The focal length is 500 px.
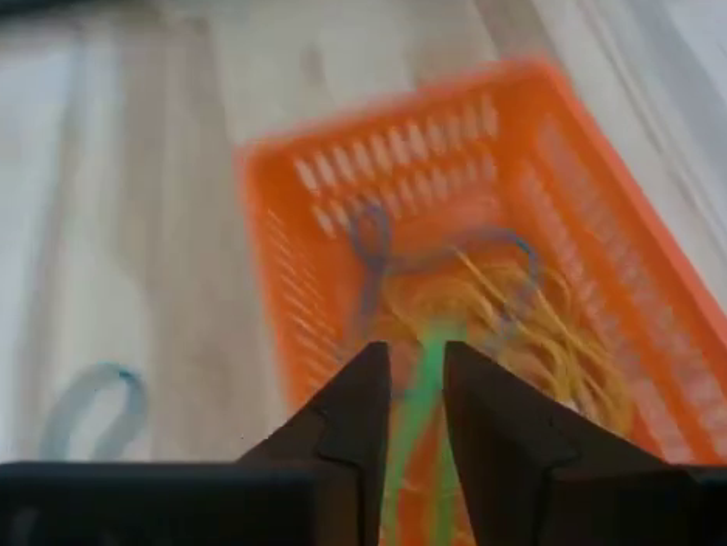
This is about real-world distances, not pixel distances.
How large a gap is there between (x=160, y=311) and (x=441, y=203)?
0.13m

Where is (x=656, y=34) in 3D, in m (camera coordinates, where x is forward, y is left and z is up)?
(0.243, -0.145, 0.117)

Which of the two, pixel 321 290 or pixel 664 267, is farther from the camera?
pixel 321 290

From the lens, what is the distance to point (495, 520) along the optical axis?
75mm

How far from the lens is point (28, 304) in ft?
0.74

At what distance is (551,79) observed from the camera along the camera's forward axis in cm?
16.6

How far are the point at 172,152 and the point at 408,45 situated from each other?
0.13 metres

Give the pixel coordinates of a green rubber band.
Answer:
(413, 404)

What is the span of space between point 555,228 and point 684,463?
0.287 feet

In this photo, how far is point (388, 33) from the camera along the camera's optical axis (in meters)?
0.27

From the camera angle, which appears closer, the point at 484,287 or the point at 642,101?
the point at 484,287

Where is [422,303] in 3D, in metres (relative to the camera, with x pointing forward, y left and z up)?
(0.196, -0.023, -0.012)

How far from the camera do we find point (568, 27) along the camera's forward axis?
0.830 feet

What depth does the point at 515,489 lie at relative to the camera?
0.07 metres

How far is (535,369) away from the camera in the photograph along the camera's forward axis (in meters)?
0.18

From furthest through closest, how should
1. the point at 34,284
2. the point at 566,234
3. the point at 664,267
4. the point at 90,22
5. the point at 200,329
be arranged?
the point at 90,22
the point at 34,284
the point at 200,329
the point at 566,234
the point at 664,267

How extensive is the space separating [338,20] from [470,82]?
14.0 cm

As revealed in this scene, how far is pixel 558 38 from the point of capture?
0.822 feet
